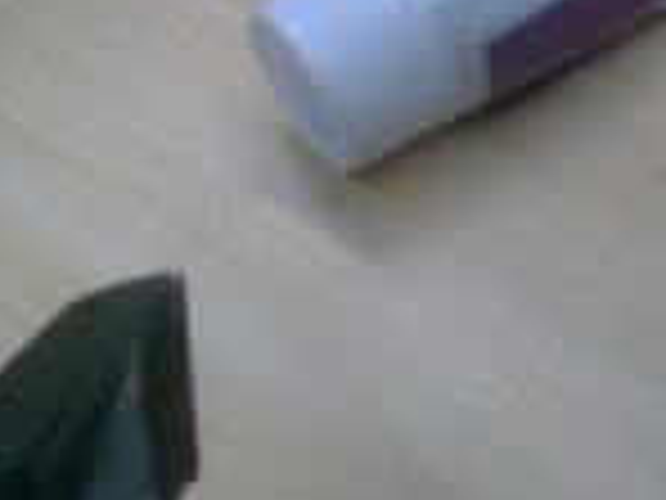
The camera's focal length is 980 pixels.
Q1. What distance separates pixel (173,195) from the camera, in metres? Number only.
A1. 0.16

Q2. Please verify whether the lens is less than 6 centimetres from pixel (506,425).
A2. no

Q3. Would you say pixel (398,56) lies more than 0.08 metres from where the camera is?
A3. yes

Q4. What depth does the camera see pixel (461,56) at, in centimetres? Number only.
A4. 13

